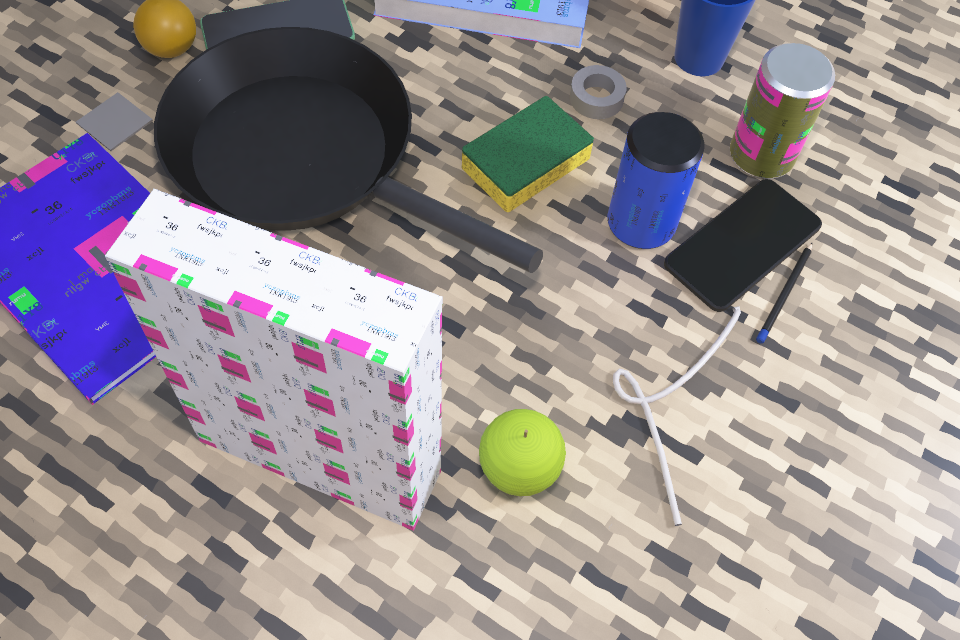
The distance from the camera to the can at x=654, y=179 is 85.3 cm.
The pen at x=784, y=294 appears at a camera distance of 91.7 cm.
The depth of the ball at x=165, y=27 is 99.6 cm.
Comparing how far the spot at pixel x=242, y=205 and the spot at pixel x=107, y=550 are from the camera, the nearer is the spot at pixel x=107, y=550.
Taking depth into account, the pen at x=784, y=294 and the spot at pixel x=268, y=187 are 48.9 cm apart.
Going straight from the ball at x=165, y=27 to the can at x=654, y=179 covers 50.7 cm.
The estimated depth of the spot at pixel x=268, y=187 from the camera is 96.1 cm.
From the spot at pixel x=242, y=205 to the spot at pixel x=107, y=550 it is 33.6 cm.
